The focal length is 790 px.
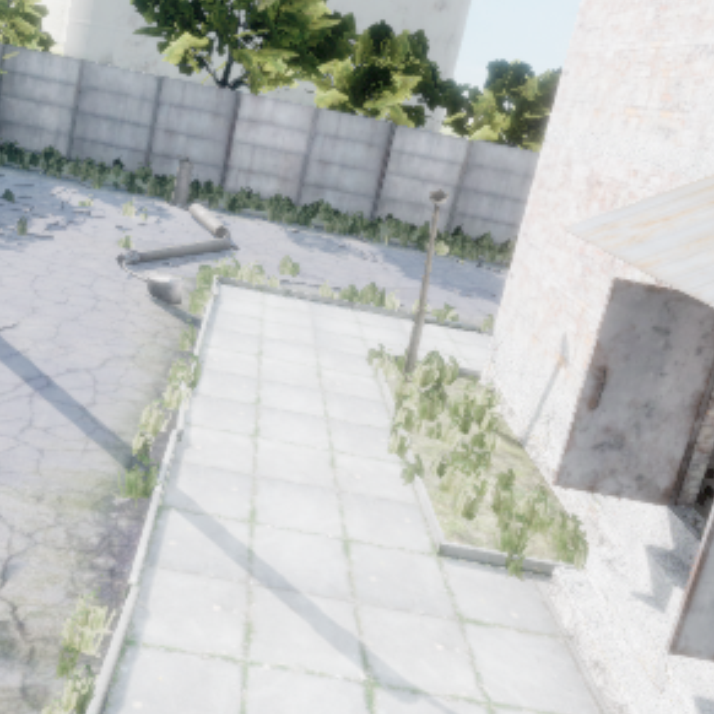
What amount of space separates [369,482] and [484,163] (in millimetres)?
21561

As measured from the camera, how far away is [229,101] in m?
27.2

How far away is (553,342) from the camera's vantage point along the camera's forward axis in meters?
11.8

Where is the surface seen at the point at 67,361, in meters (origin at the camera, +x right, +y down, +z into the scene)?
(-4.21, 0.03, 11.13)

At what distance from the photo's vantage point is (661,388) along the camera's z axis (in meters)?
8.10

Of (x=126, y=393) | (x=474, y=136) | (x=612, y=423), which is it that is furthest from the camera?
(x=474, y=136)

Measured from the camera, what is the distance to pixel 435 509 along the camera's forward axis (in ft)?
32.4

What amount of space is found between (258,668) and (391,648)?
1261mm

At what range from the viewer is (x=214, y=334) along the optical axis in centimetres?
1367

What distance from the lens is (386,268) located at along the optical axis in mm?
21838

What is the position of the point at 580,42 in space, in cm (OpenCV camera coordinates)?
(353, -506, 1230)

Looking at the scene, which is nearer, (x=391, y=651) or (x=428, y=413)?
(x=391, y=651)

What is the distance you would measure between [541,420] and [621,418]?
12.1 ft

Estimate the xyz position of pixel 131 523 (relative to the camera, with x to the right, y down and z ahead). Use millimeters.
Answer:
(-2283, 1607, 7996)

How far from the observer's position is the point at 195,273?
1704 centimetres

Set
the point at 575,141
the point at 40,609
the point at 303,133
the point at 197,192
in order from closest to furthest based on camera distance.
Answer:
the point at 40,609
the point at 575,141
the point at 197,192
the point at 303,133

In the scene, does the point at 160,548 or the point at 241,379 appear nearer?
the point at 160,548

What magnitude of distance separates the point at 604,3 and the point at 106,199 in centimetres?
1557

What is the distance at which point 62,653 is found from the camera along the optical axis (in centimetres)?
605

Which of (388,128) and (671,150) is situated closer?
(671,150)

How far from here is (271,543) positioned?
27.3 feet

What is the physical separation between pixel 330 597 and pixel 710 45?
7.12 metres

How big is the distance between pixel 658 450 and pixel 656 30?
17.7ft
